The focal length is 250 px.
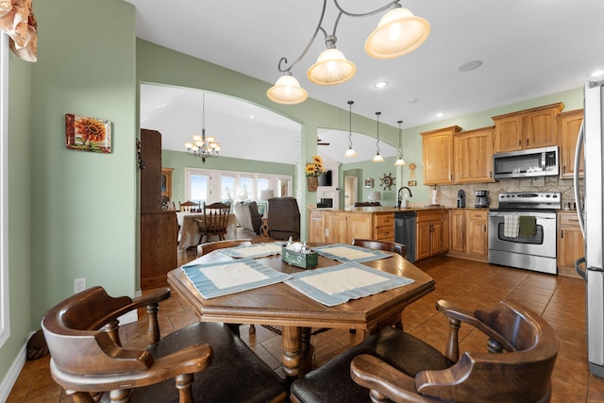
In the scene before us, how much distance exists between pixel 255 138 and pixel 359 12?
6668 millimetres

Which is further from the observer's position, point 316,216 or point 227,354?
point 316,216

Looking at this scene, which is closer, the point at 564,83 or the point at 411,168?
the point at 564,83

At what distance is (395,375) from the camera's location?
1.98ft

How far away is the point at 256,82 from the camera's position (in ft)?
11.4

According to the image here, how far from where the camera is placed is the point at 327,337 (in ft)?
6.31

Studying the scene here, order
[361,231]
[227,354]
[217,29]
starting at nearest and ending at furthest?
[227,354], [217,29], [361,231]

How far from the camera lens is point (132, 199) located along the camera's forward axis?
2.13m

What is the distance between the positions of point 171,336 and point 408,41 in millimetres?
1866

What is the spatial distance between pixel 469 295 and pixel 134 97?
389 centimetres

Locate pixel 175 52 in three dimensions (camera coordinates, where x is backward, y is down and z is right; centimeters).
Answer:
(-282, -170, -145)

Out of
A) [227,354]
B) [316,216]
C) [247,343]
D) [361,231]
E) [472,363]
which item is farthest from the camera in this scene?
[316,216]

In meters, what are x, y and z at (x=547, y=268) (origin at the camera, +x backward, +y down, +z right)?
(-3.49, 0.95, 3.47)

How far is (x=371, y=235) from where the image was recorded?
10.7 ft

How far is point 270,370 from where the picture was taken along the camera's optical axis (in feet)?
2.89

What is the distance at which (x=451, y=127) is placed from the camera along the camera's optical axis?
467 centimetres

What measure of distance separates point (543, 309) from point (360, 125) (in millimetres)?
3825

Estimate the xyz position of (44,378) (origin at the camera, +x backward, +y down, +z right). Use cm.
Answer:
(-148, 106, -154)

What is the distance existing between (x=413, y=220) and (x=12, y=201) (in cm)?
422

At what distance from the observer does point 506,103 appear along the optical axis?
14.2ft

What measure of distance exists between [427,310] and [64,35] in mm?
3847

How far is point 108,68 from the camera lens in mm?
2062

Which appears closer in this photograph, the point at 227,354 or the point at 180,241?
the point at 227,354
